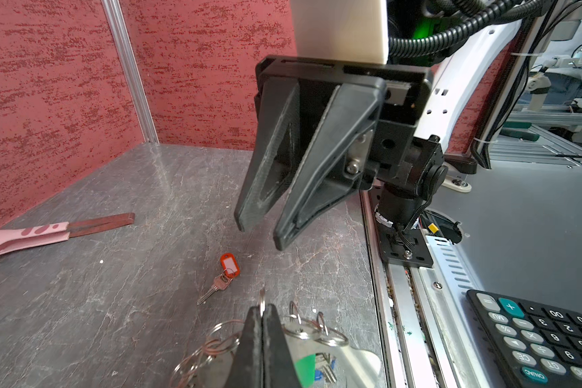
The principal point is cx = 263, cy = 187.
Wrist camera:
If the gripper's fingertips are the origin and the axes are the camera's (x right, y down, z forward), what are the black calculator's coordinates in centimeters?
(25.6, 10.5, 12.1)

Output the position of the red-tagged key minus the position of the fingertips, along camera axes x right, y down, z forward, in centimeters.
(-5.0, 6.0, 26.6)

